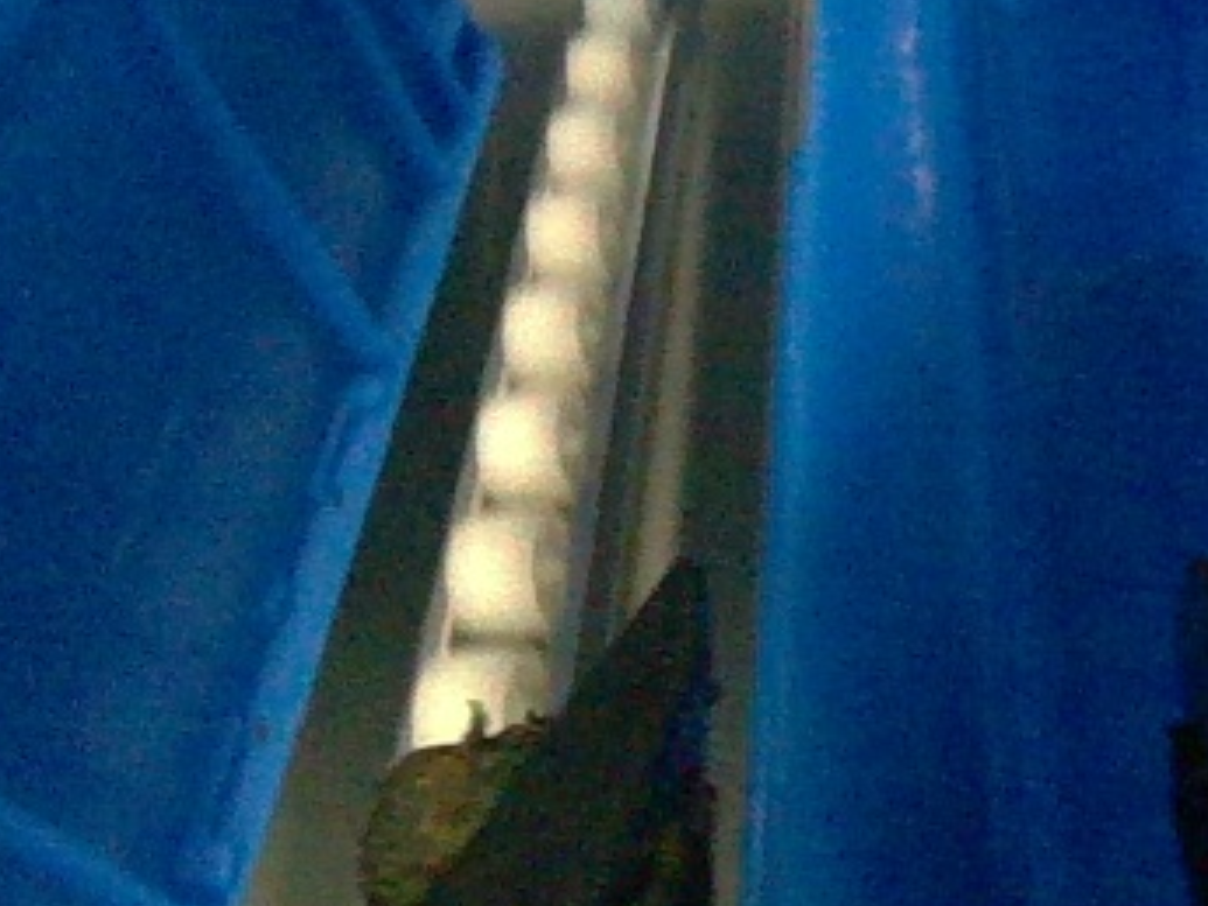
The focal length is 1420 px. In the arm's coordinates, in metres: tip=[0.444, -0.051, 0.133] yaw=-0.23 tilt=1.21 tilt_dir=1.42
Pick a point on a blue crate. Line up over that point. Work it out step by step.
Blue crate: pixel (78, 78)
Spot straight below the gripper: (951, 644)
Gap right in the picture ≈ -0.159 m
Gap up in the picture ≈ 0.152 m
Picture right, in the arm's axes = (cos(yaw), sin(yaw)) = (cos(-0.23), sin(-0.23)) = (0.974, -0.228)
Picture up, in the arm's axes = (-sin(yaw), cos(yaw)) = (0.228, 0.974)
Move = gap right × picture right + gap up × picture up = -0.159 × (0.974, -0.228) + 0.152 × (0.228, 0.974) = (-0.120, 0.184) m
Target = tip + move = (0.444, -0.051) + (-0.120, 0.184) = (0.324, 0.133) m
Distance to move = √((-0.120)² + 0.184²) = 0.220 m
Lined up before moving (within 0.02 m)? 0.220 ≥ 0.02, so no
